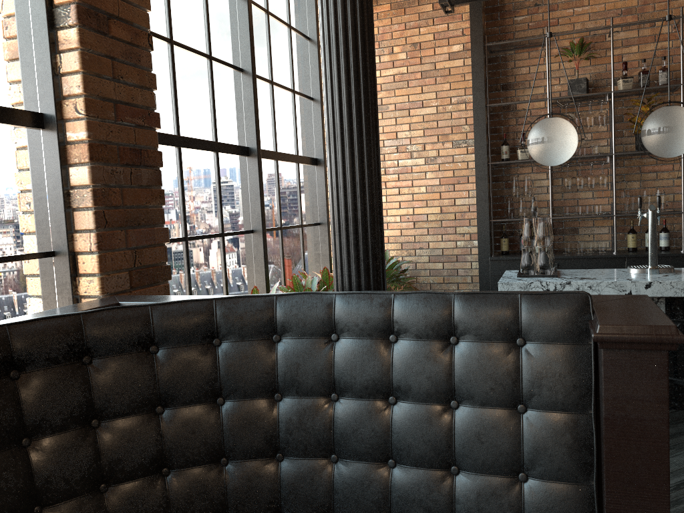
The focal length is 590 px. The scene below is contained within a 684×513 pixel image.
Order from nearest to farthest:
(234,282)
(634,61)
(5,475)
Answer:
(5,475), (234,282), (634,61)

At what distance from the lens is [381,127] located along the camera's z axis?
6.20 meters

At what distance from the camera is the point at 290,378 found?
5.76 feet

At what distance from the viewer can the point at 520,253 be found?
236 inches

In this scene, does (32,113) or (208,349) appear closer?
(208,349)

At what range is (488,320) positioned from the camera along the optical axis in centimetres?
160

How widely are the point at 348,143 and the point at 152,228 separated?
1.10m

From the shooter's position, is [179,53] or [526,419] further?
[179,53]

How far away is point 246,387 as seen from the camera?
1755mm

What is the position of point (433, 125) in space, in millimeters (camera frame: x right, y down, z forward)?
(925, -1332, 6012)

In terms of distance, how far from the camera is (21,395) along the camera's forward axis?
1514mm

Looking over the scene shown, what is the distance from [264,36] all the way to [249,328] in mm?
3105

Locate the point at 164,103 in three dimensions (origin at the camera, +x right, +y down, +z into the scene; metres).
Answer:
(-0.95, -0.81, 3.16)

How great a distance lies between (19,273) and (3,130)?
1.78ft

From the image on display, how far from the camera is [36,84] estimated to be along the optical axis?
2.38 m

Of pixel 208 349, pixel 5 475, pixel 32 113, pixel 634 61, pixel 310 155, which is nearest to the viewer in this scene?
pixel 5 475

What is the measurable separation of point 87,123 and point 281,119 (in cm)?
229

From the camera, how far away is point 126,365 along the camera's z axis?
5.49 feet

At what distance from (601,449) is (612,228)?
4923 millimetres

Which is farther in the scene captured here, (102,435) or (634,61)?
(634,61)

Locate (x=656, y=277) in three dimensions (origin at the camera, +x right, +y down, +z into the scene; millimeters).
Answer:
(2053, 137, 3861)

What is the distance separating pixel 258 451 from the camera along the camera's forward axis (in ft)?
5.70

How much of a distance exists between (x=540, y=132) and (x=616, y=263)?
6.78 ft
